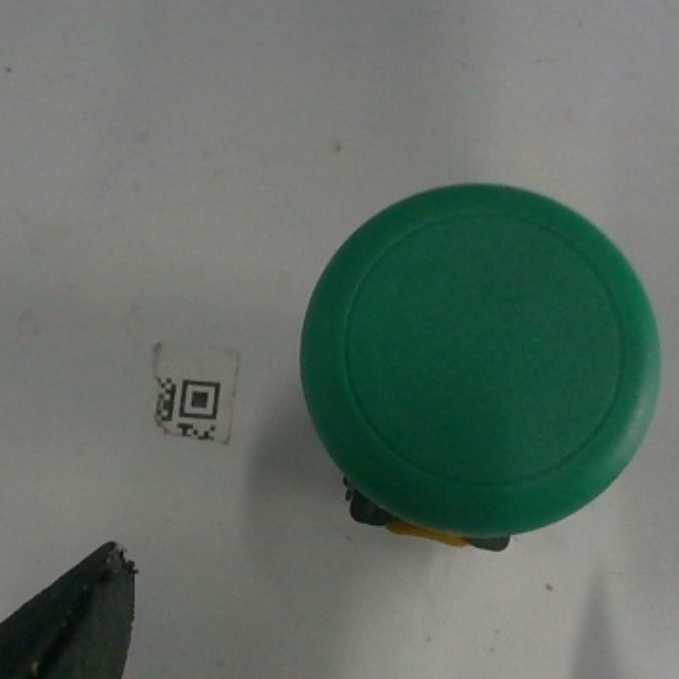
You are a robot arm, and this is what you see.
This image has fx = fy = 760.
Ignoring how they appear in the image, which is smaller: the green button or the small QR tag? Answer in JSON. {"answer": "small QR tag"}
To bring the green button to the small QR tag, should the robot move it toward the left or the right side of the image? Answer in JSON. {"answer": "left"}
Does the green button have to move farther from or closer to the camera to get to the small QR tag? Answer in JSON. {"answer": "farther"}
